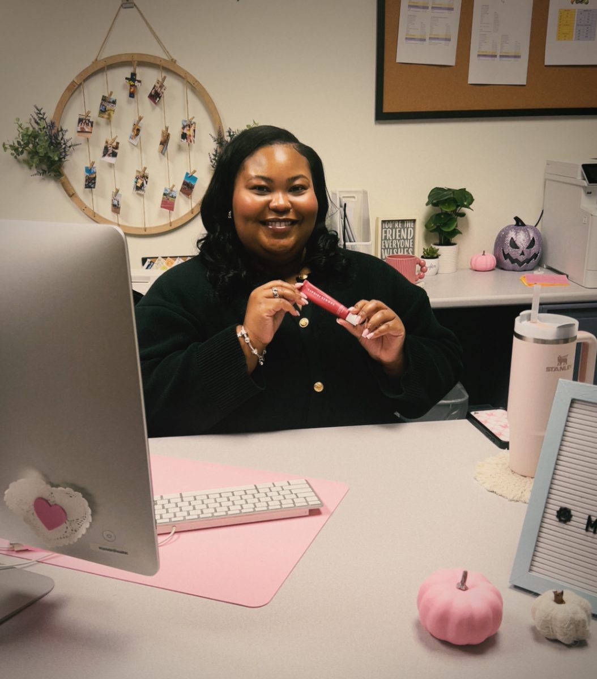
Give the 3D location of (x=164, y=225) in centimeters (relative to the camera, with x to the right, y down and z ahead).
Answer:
(-55, -47, 277)

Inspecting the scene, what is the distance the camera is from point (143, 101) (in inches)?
104

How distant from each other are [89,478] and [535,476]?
0.56 m

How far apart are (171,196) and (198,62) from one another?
53cm

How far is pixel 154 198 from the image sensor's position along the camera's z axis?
2.74 m

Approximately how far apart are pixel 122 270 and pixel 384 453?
70cm

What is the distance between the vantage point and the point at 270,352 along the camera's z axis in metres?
1.51

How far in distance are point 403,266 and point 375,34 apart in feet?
3.04

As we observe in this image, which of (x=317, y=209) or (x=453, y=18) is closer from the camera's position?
(x=317, y=209)

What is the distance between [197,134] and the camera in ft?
8.81

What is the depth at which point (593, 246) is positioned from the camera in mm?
2477

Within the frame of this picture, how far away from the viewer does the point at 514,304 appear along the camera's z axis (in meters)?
2.45

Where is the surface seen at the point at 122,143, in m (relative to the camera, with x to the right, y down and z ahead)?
(-0.71, -0.79, 2.68)

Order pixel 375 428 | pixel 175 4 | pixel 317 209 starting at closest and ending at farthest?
pixel 375 428
pixel 317 209
pixel 175 4

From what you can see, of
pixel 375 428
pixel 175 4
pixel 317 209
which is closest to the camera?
pixel 375 428

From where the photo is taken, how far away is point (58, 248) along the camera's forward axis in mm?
699

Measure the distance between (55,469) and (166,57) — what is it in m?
2.23

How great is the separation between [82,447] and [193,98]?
219 centimetres

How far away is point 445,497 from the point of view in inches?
42.3

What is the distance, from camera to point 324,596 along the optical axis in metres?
0.85

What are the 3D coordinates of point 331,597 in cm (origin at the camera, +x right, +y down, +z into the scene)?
(4, 33, 84)

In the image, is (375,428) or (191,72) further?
(191,72)

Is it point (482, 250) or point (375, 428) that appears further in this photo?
point (482, 250)
